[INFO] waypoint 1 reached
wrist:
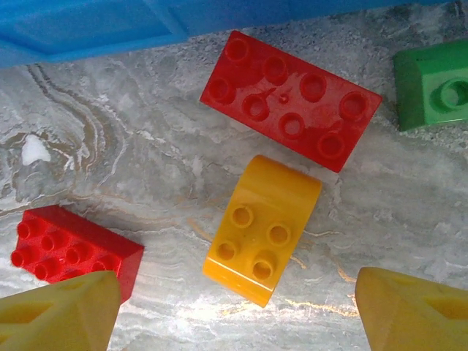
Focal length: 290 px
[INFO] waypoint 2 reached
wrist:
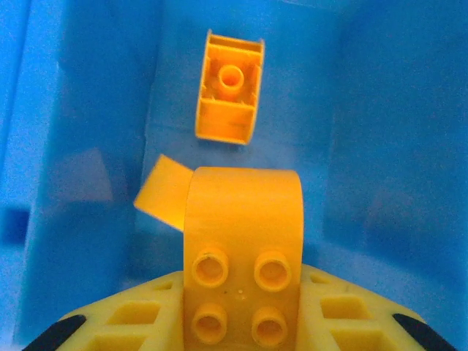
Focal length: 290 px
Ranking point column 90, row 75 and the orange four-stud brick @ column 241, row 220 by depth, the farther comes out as point column 90, row 75.
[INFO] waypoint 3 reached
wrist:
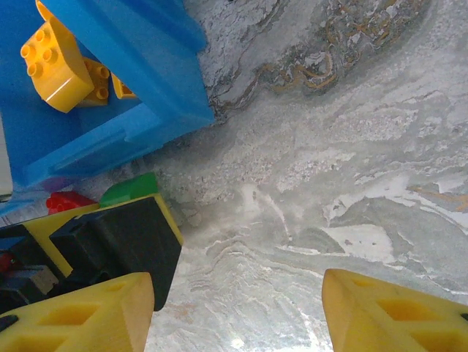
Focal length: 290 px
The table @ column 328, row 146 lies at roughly 161mm from the camera.
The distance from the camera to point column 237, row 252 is 187mm.
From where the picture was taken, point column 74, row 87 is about 193mm away.
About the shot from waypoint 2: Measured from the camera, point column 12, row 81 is 78mm away.
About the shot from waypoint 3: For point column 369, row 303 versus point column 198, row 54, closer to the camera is point column 369, row 303.
